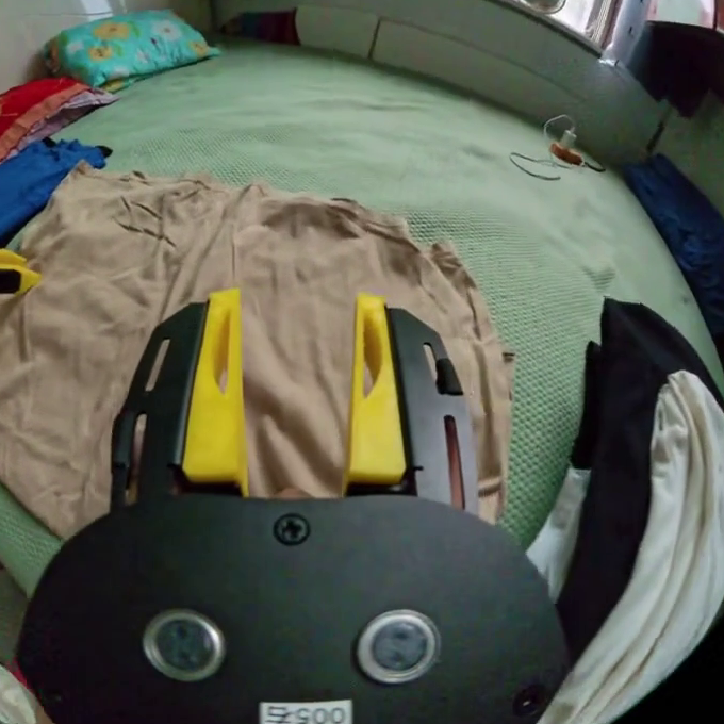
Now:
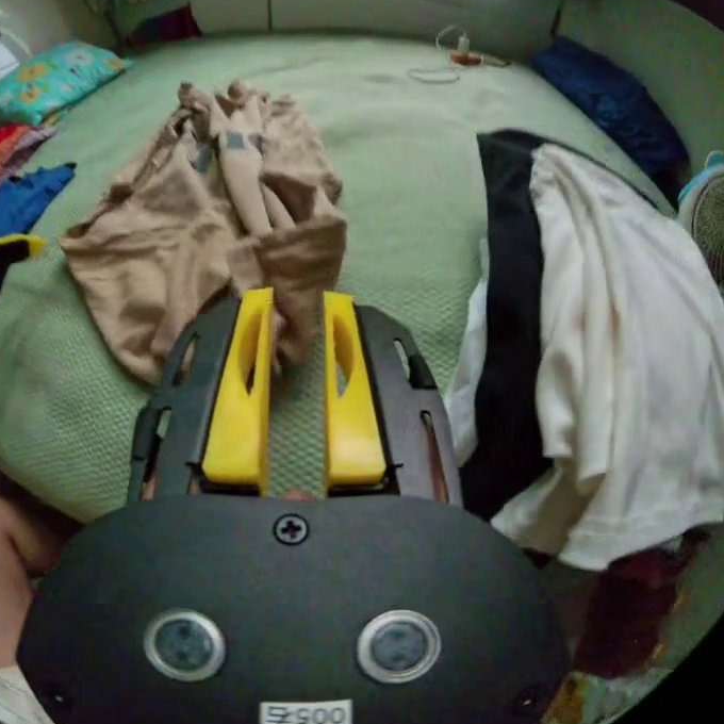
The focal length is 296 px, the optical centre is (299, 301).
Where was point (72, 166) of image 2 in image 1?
[107, 152]
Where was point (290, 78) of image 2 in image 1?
[381, 122]
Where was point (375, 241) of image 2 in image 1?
hidden
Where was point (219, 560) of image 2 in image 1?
on the gripper
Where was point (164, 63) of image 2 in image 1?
[252, 63]
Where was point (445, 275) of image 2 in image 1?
[506, 482]
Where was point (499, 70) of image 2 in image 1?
[596, 176]
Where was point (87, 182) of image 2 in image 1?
[114, 177]
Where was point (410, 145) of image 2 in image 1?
[507, 262]
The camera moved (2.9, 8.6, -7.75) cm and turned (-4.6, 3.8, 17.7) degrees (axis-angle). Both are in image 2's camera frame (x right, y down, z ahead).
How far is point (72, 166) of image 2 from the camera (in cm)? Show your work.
Same point in image 1: (107, 152)
Lens distortion: too large to triangulate
Depth by eye ~ 39.8 cm
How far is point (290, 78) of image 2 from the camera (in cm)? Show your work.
Same point in image 1: (381, 122)
Lens distortion: too large to triangulate
Depth by eye ~ 54.2 cm
